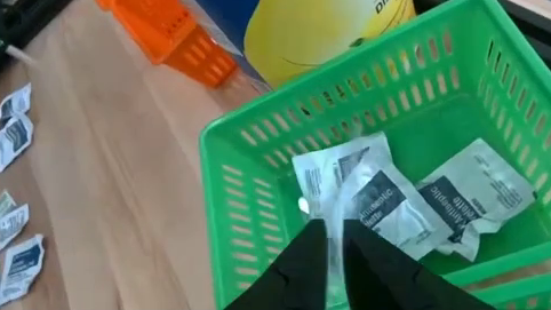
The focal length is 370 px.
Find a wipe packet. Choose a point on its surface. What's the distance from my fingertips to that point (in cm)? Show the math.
Where the fingertips would meet: pixel (336, 232), depth ~ 10.9 cm
Wipe packet: pixel (477, 192), depth ~ 17.4 cm
Forward = object depth - fingertip depth = 17.4 - 10.9 = 6.5 cm
Right of the fingertips ~ 7.3 cm
Down from the fingertips ~ -0.8 cm
Distance = sqrt(forward**2 + right**2 + down**2) = sqrt(6.5**2 + 7.3**2 + (-0.8)**2) = 9.8 cm
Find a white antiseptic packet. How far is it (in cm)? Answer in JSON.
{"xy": [322, 167], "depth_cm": 20.7}
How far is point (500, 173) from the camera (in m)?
0.174
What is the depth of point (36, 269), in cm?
29.7
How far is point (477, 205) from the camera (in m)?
0.171
